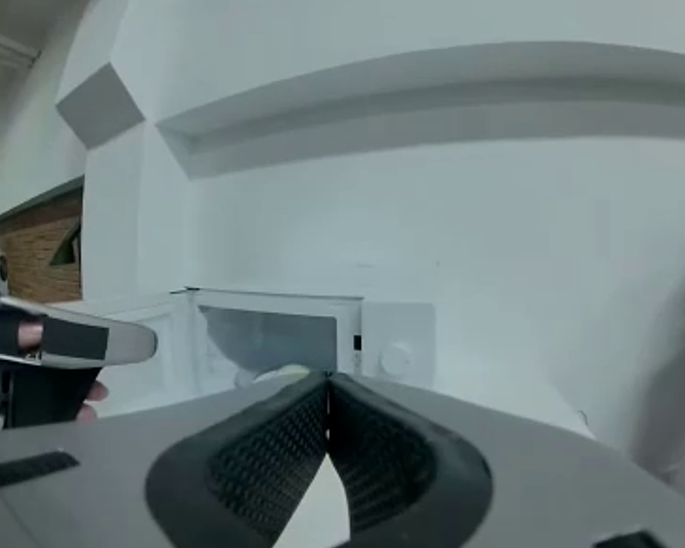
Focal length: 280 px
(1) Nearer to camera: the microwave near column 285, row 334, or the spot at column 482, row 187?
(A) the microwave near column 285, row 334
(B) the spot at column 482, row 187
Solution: (B)
